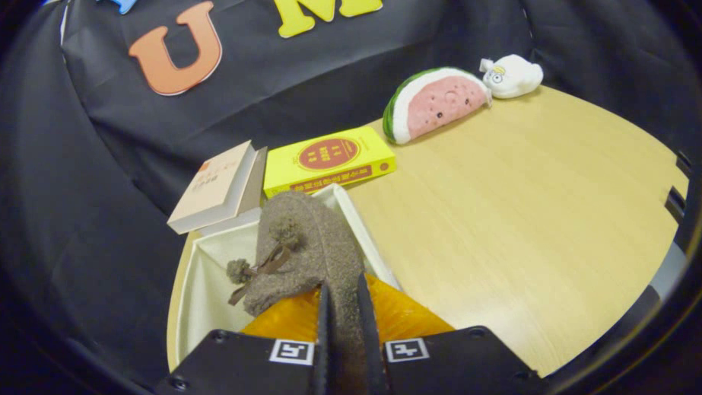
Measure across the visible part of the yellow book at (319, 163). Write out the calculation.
Real size ≈ 26.8 cm
Edge pixels: (265, 177), (388, 146)
Apparent size = √((388 - 265)² + (177 - 146)²) = 127 px
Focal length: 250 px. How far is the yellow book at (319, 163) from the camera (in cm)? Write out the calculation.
Distance = focal length × real size / apparent size = 250 × 26.8 / 127 = 52.8 cm
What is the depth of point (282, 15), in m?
0.59
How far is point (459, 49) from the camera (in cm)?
77.4
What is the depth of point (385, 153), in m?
0.50
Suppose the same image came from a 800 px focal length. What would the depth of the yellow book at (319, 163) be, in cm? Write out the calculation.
Distance = focal length × real size / apparent size = 800 × 26.8 / 127 = 168.8 cm
